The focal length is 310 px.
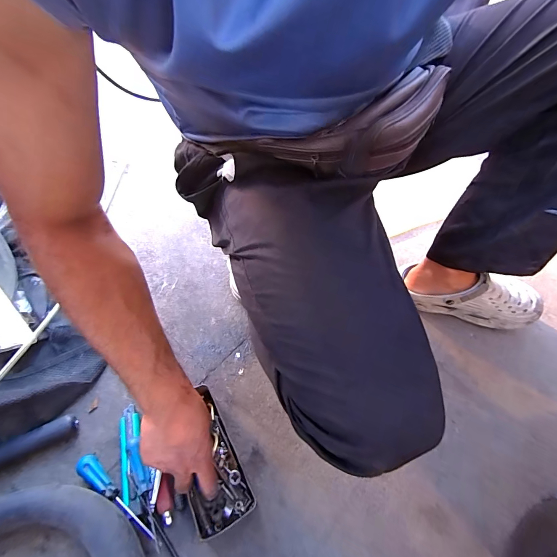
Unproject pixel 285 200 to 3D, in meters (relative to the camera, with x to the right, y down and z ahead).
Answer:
(0.007, -0.082, 0.332)

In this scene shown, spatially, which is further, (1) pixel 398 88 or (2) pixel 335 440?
(1) pixel 398 88

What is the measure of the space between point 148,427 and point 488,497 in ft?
1.706

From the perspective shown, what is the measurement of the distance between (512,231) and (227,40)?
1.745 ft

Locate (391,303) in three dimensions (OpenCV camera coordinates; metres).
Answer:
(0.109, 0.024, 0.301)

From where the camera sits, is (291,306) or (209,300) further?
(209,300)

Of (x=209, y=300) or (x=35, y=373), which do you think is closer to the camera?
(x=35, y=373)

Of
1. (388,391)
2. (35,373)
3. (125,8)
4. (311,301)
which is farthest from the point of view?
(35,373)

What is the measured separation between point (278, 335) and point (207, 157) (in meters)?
0.243

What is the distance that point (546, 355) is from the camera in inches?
25.51

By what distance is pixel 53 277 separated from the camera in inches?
12.41

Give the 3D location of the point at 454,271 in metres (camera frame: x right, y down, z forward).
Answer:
(0.333, -0.012, 0.595)

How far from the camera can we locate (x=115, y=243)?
0.358 metres

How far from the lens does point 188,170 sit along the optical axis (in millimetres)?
401

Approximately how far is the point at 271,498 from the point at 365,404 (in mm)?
322

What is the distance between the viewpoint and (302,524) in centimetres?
45.6

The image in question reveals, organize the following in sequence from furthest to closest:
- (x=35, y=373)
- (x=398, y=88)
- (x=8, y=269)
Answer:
1. (x=8, y=269)
2. (x=35, y=373)
3. (x=398, y=88)

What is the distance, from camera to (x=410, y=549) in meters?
0.448

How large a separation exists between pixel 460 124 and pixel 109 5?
447 mm

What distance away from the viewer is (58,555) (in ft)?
1.381

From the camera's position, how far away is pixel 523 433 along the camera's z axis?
0.553 metres

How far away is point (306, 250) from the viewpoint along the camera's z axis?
1.010 feet

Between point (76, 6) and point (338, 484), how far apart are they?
59.0cm
